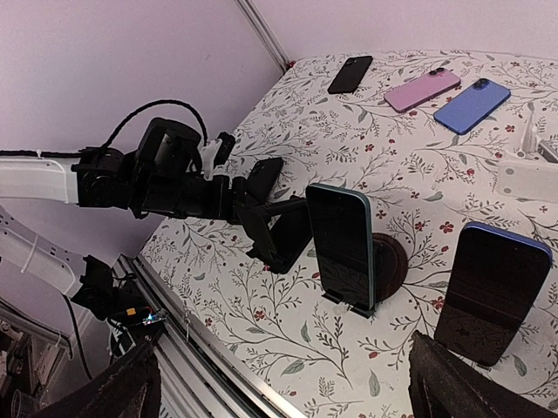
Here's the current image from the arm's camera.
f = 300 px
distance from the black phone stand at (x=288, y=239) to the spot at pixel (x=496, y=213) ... 29 centimetres
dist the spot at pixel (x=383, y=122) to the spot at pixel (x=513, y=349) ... 40 centimetres
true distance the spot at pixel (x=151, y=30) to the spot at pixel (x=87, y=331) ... 75 centimetres
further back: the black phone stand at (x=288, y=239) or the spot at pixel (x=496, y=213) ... the black phone stand at (x=288, y=239)
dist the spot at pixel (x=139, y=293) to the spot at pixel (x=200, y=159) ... 33 centimetres
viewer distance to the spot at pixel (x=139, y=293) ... 54 centimetres
